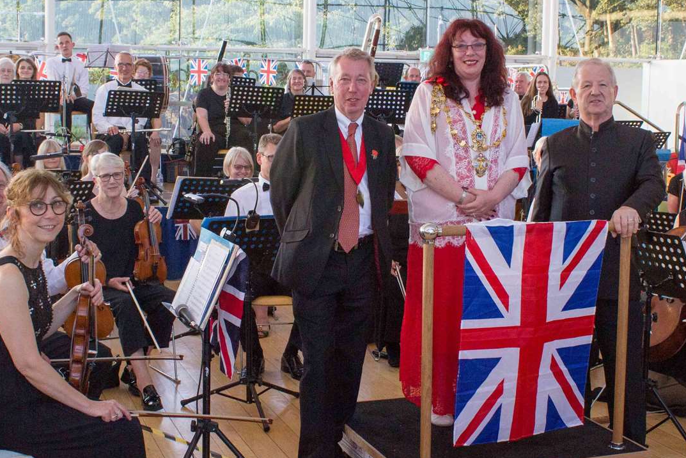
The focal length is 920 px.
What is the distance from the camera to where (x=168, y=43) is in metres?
14.3

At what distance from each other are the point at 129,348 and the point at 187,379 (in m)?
0.57

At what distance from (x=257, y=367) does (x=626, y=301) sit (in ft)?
7.66

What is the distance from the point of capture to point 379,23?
10271 mm

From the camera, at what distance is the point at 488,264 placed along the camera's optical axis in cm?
324

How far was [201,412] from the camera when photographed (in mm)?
4329

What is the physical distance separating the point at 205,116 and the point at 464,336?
22.4 ft

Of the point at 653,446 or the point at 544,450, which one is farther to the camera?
the point at 653,446

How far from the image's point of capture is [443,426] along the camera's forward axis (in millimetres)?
3678

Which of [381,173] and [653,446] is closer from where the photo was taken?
[381,173]

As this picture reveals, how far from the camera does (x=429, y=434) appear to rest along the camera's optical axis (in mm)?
3202

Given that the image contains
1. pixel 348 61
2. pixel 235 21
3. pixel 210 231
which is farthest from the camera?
pixel 235 21

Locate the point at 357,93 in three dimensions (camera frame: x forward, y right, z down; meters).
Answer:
(3.38, 0.05, -0.50)

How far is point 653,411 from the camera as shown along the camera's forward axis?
473 centimetres

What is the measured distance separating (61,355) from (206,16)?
11.4 meters

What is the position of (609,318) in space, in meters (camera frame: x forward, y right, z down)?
(3.66, 1.06, 0.36)

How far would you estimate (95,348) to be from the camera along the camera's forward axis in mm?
3991

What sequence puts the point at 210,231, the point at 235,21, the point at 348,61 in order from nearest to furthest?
the point at 348,61
the point at 210,231
the point at 235,21

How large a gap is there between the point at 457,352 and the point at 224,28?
468 inches

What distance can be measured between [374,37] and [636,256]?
6261 mm

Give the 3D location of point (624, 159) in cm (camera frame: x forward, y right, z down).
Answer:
(364, 111, -27)

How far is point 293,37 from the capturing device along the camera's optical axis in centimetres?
1490

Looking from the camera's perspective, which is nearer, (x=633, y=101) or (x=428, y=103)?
(x=428, y=103)
